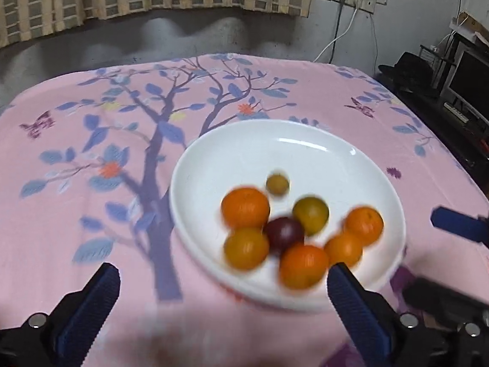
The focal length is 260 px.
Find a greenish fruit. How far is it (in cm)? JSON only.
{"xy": [310, 214], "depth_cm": 23.2}
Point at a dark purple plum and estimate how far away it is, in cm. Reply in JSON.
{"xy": [284, 233], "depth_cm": 21.0}
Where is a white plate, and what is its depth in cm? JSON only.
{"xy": [209, 152], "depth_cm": 30.3}
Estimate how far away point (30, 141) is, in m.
0.32
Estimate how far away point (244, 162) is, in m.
0.31
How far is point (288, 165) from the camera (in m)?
0.32
